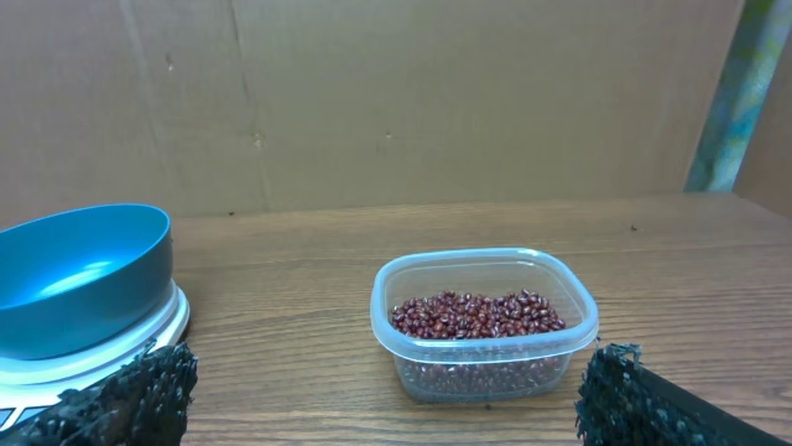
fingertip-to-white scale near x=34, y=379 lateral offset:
26.5 centimeters to the left
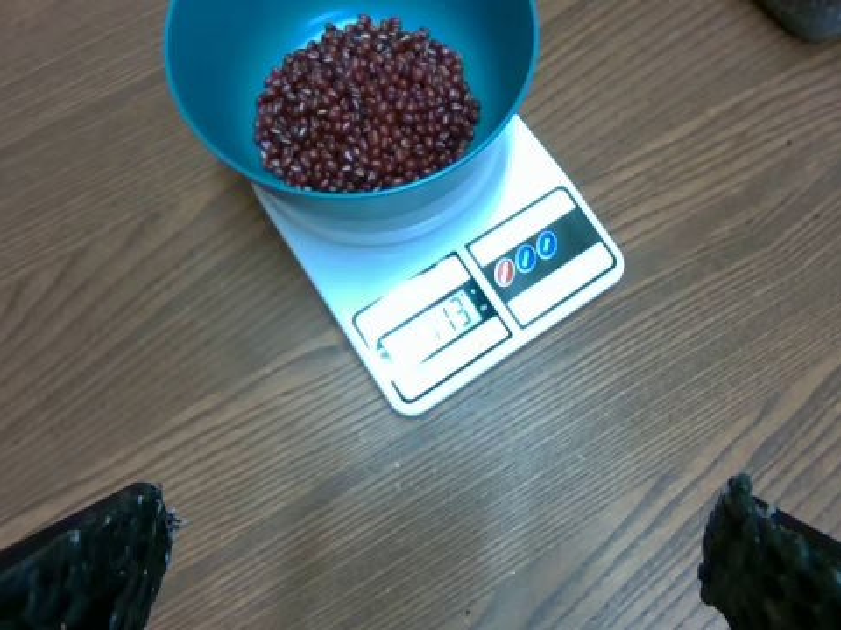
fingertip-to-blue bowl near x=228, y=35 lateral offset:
11.1 centimeters to the left
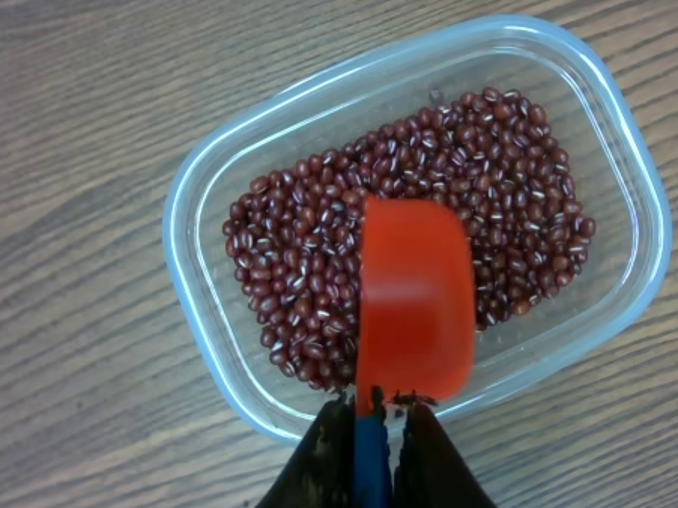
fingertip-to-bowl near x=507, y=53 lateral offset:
4.0 centimeters to the right
